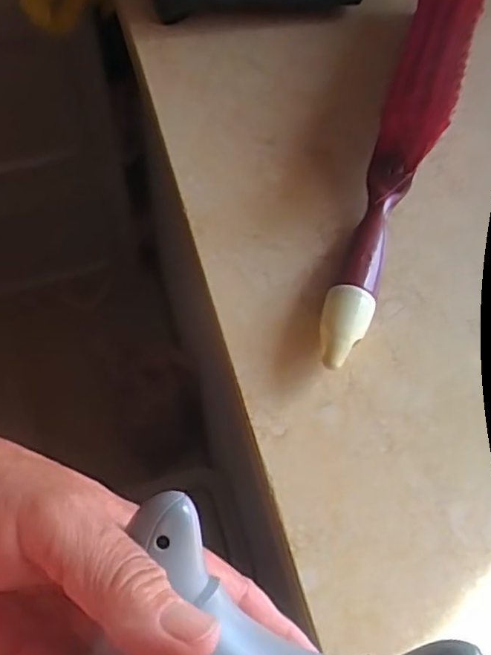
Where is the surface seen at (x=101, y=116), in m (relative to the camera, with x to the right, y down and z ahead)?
(-0.227, -0.331, 0.901)

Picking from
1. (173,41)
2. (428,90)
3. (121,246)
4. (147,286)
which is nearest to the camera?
(428,90)

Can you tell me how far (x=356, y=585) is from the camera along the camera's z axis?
31.9 cm

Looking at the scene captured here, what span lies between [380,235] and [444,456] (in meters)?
0.145

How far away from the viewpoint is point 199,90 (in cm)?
45.8

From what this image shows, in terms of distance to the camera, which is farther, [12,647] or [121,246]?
[121,246]

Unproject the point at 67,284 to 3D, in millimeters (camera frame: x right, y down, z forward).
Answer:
(-410, -101, 1336)

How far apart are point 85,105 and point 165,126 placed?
0.500m

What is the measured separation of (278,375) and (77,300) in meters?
1.123

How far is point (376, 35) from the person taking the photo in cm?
49.3

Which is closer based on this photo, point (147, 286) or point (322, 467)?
point (322, 467)

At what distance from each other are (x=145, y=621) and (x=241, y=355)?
217 millimetres

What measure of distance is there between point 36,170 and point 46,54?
271 millimetres

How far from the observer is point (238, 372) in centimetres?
36.6

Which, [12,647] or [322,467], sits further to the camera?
[322,467]

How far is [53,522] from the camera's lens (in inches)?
6.95

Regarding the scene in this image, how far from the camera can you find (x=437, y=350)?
378 millimetres

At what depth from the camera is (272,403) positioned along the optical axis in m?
0.358

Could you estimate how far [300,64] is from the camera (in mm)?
477

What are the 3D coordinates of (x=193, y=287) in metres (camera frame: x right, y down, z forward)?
(-0.101, -0.077, 1.121)

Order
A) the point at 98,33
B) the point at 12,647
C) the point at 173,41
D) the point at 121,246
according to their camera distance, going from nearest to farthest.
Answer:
the point at 12,647
the point at 173,41
the point at 98,33
the point at 121,246

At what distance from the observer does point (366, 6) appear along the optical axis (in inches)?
19.92

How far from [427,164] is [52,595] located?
14.97 inches
